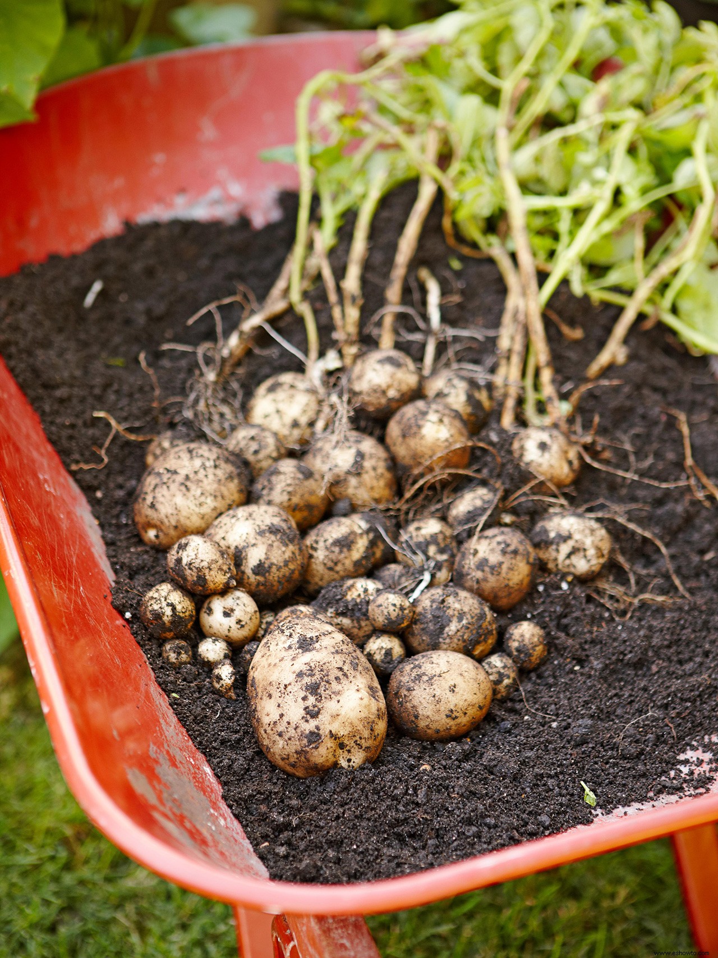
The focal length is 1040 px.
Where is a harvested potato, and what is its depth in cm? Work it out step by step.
Position in the image: (314, 698)
Opposite edges: (276, 620), (345, 768)
Span in the image = √((345 - 276)² + (768 - 620)²) = 163 px
Physical span ≈ 10.3 cm
Depth = focal length × physical span / span in the image = 1040 × 10.3 / 163 = 65.7 cm
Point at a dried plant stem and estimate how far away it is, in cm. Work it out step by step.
Position in the image: (410, 239)
Opposite edges: (381, 349), (437, 131)
Span in the image = √((437 - 381)² + (349 - 131)²) = 225 px
Physical span ≈ 20.6 cm
Depth = focal length × physical span / span in the image = 1040 × 20.6 / 225 = 95.2 cm
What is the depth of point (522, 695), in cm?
72.5
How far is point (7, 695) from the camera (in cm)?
104.5
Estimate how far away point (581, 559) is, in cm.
79.1
